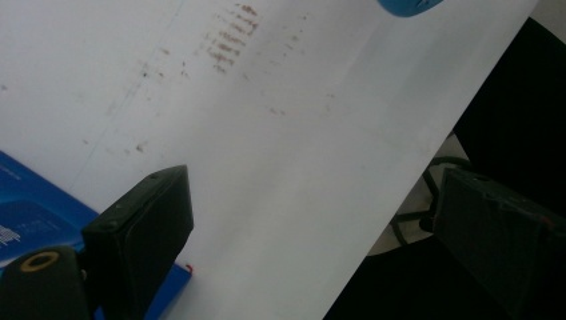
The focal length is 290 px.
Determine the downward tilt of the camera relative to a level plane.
88°.
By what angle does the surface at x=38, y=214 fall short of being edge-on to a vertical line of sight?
1°.
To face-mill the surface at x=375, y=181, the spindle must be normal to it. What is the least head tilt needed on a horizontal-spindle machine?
90°.
